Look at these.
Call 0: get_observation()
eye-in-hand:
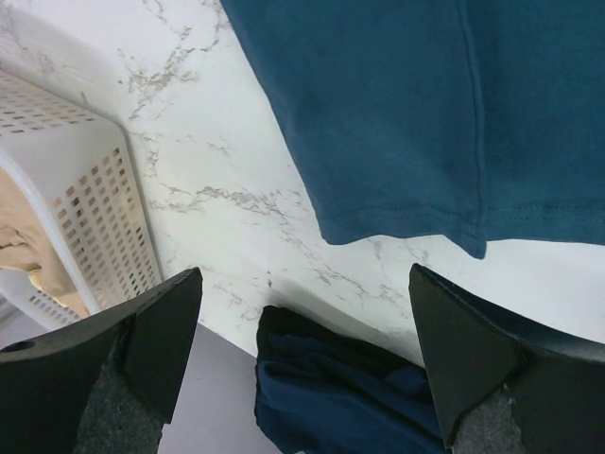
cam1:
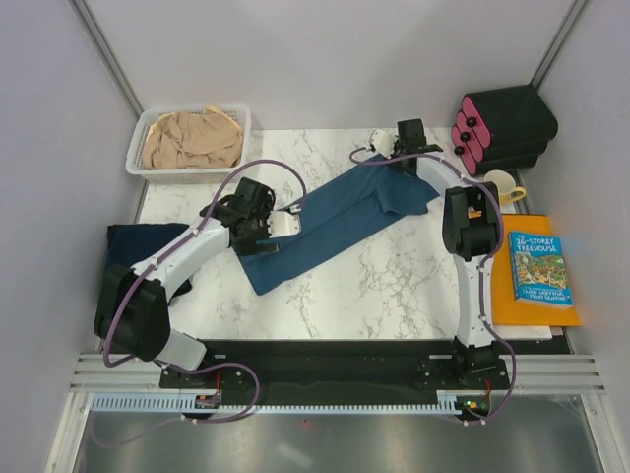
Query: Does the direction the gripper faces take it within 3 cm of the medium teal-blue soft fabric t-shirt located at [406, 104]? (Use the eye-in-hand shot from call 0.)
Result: No
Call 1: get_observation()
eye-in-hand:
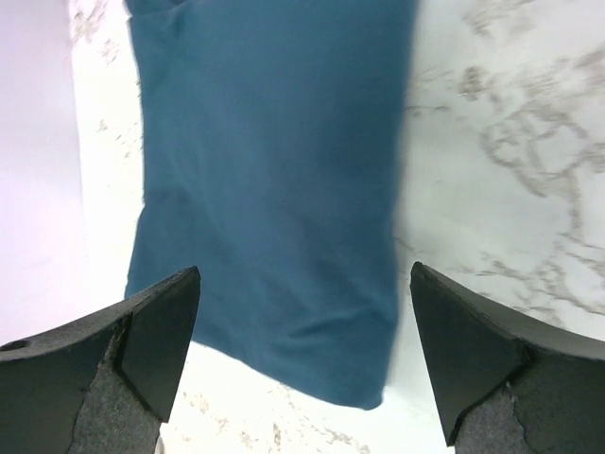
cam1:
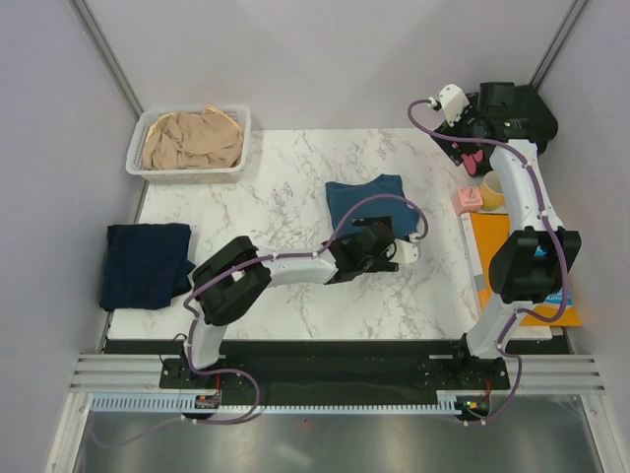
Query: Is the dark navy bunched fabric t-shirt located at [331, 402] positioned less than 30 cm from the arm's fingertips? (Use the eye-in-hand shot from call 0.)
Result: Yes
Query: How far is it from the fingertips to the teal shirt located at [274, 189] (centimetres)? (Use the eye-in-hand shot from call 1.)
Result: 6.9 cm
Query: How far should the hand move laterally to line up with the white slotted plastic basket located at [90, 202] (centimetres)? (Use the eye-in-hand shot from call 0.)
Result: Left by 17.1 cm
